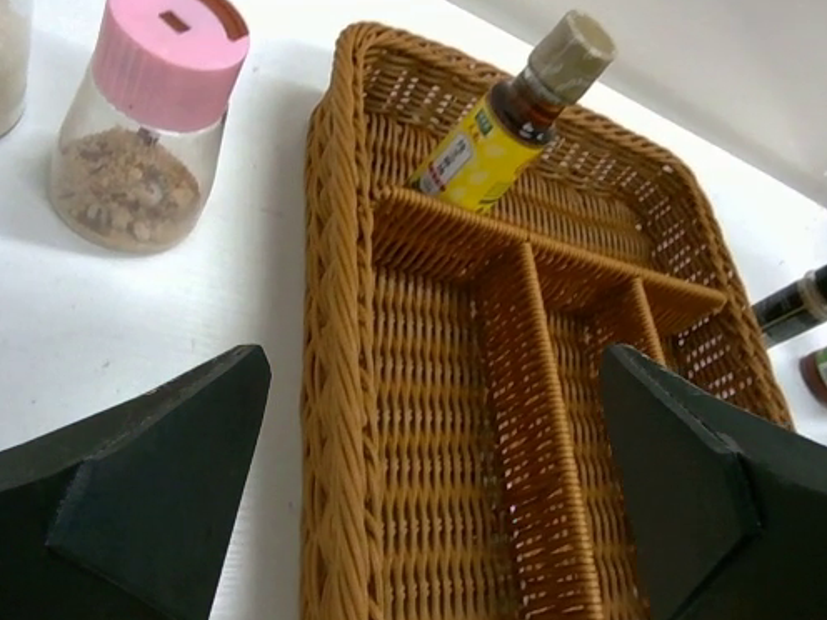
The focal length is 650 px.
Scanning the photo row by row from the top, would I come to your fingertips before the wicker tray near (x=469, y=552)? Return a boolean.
true
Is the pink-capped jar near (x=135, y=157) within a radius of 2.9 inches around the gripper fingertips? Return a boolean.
false
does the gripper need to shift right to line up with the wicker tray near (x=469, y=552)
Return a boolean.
true
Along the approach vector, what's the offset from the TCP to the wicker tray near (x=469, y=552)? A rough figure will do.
0.01 metres
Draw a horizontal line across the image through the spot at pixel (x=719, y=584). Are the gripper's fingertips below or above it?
above
